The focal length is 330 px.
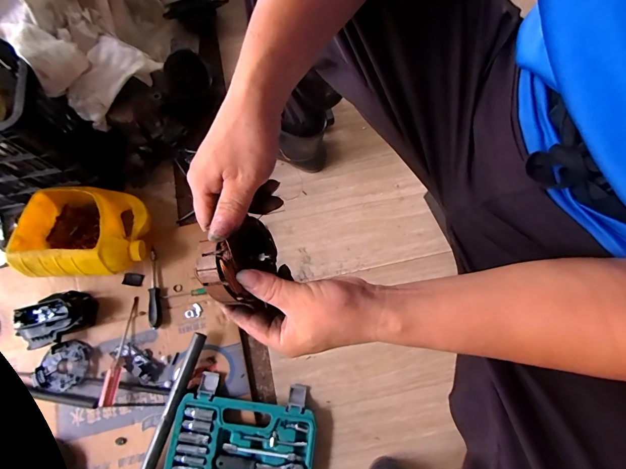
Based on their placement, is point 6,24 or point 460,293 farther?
point 6,24

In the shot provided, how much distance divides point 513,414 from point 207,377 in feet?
1.732

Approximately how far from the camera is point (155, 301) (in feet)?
2.149

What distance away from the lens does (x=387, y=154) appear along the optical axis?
771 mm

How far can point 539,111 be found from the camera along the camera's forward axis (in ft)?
0.967

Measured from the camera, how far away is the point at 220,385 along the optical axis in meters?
0.630

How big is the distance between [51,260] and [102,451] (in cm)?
36.7

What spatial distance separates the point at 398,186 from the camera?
2.464 ft

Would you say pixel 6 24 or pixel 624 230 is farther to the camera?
pixel 6 24

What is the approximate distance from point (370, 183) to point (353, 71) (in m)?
0.384

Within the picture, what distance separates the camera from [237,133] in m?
0.251

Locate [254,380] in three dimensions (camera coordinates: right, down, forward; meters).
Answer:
(-0.115, 0.288, 0.648)

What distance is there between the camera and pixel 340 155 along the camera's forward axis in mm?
780

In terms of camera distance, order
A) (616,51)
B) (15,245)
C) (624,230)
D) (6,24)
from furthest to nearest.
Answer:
(15,245) → (6,24) → (624,230) → (616,51)

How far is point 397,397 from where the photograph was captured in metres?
0.642

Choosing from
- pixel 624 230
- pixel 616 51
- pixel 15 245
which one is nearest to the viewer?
pixel 616 51

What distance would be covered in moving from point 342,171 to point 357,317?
1.786 feet

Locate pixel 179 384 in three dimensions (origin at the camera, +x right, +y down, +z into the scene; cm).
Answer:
(-24.6, 27.7, 60.9)

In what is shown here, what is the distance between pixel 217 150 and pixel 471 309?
236 mm

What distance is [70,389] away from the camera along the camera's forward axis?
24.75 inches

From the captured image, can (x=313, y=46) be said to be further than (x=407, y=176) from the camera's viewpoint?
No

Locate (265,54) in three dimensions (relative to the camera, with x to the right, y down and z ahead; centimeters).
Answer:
(-3.7, -13.8, 25.3)

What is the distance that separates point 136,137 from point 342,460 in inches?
30.66
